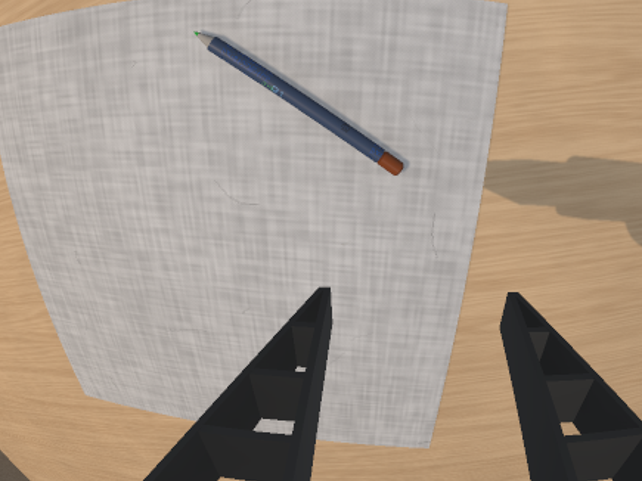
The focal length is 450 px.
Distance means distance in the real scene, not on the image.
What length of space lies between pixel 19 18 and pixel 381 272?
26.0cm

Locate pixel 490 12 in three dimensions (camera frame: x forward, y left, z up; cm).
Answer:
(17.1, -7.2, 10.0)

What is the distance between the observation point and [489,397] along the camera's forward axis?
283 millimetres

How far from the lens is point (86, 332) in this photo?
0.315 meters

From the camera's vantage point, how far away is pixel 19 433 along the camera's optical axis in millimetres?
447

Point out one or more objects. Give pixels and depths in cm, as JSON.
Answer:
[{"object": "pen", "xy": [301, 102], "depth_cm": 19.9}]

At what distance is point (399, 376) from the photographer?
283 mm

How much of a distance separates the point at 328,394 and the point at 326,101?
19.6 cm

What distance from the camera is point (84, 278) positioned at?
0.287 metres

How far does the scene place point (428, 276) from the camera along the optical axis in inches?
9.52

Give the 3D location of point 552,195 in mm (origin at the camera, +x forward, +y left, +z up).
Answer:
(208, -116, 23)

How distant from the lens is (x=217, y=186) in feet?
0.774

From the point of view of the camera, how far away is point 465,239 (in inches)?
8.95
